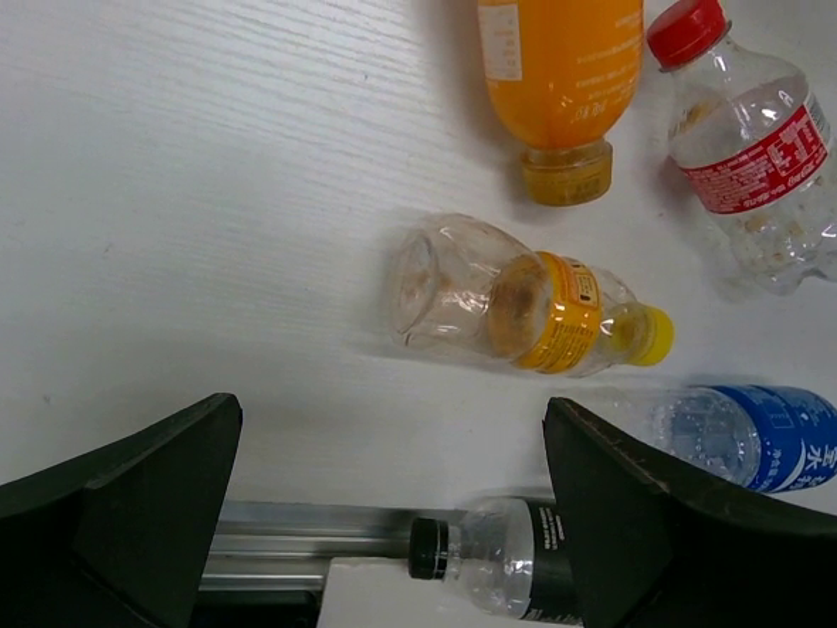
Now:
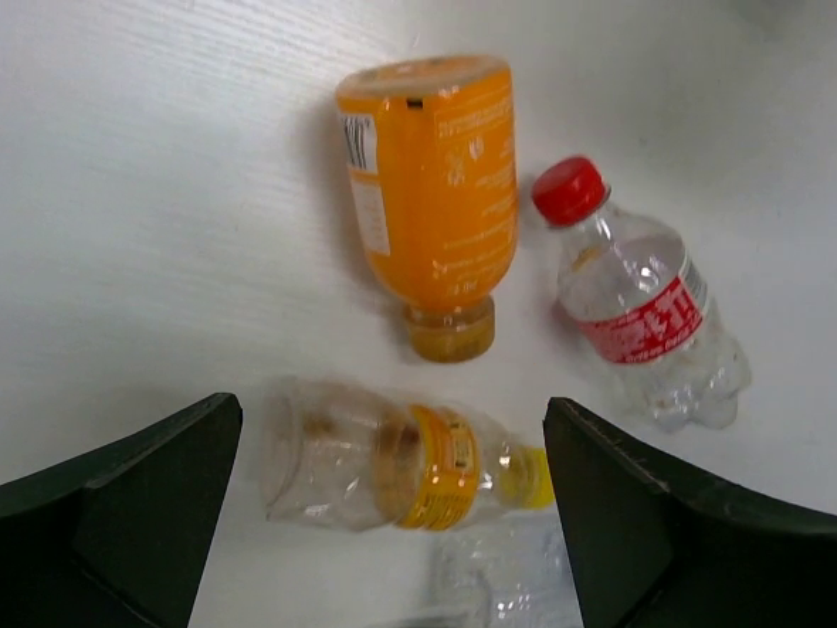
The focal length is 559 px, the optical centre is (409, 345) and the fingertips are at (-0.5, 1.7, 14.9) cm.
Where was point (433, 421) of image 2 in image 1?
[555, 260]
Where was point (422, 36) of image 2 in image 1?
out of view
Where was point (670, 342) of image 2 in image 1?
[793, 178]
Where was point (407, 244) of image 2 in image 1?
[541, 63]
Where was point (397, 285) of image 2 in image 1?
[522, 120]
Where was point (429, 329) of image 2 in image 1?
[547, 168]
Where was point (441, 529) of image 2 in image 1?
[559, 372]
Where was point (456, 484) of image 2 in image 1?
[582, 315]
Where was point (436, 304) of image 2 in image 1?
[559, 136]
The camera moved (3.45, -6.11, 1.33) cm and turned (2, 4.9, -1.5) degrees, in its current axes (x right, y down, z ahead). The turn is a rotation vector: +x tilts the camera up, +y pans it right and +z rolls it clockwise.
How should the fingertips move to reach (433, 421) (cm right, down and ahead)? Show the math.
In image 1: (555, 260)
Lens distortion: small
Without the rotation = (555, 260) rotated by (-2, -4.9, 1.5) degrees = (506, 284)
Parallax in y = 284 − 421 = -137 px
Pixels from centre = 284 − 345 = -61 px
Depth = (focal length × move down − pixels from centre × move ahead) ÷ parallax = (559 × (-6.11) − (-61) × 1.33) ÷ (-137) = (-3415.49 − (-81.13)) ÷ (-137) = -3334.36 ÷ (-137) = 24.3 cm
Right of the camera = (x − centre x) × depth ÷ focal length = (433 − 409) × 24.3 ÷ 559 = 1.0 cm
Down from the camera = (y − centre y) × depth ÷ focal length = (421 − 345) × 24.3 ÷ 559 = 3.3 cm
Offset = (right, down, depth) − fingertips = (1.0, 3.3, 24.3) − (-0.5, 1.7, 14.9) = (1.5, 1.6, 9.4) cm
Between the fingers? no
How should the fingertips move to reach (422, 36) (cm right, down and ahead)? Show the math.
In image 1: out of view, so can't triangulate
Estimated depth ≈ 23.6 cm
Right of the camera ≈ 0.6 cm
Down from the camera ≈ -13.2 cm
Offset = (right, down, depth) − fingertips = (0.6, -13.2, 23.6) − (-0.5, 1.7, 14.9) = (1.1, -14.9, 8.7) cm
Between the fingers? no
